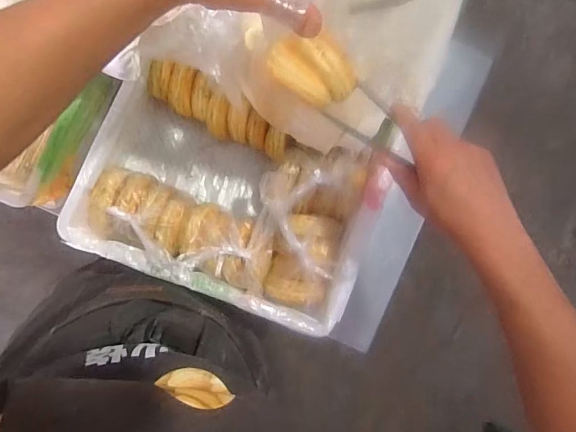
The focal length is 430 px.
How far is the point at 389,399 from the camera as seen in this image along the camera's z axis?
5.540 ft

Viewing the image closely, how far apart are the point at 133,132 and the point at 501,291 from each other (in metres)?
0.588

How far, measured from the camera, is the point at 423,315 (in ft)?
5.493

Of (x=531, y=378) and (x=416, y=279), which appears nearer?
(x=531, y=378)

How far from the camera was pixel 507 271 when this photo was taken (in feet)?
1.308

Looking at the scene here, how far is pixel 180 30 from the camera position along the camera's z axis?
55.5cm

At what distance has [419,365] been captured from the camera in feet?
5.515

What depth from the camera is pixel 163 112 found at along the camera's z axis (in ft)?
2.351

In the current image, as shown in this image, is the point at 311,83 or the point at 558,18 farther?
the point at 558,18

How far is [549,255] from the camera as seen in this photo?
188.4 centimetres

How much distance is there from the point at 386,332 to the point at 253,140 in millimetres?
1301

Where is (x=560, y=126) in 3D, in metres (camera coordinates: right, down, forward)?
(1.155, -0.380, 1.791)

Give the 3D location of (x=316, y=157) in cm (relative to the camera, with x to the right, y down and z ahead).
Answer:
(4.4, -9.1, 65.9)

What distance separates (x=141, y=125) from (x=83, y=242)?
0.745ft

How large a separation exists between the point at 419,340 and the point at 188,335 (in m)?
1.413

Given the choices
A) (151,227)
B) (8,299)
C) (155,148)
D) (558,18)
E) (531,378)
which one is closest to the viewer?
(531,378)

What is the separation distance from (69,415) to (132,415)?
0.138 ft

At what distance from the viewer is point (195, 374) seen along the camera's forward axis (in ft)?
1.263

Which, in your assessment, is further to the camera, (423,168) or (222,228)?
(222,228)

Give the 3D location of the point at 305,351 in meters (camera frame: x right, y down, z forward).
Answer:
(0.067, 0.511, 1.613)

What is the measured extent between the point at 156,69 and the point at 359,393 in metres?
1.468

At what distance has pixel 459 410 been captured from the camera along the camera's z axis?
5.246ft

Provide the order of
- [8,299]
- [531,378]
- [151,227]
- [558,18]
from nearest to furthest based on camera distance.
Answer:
[531,378] → [151,227] → [8,299] → [558,18]
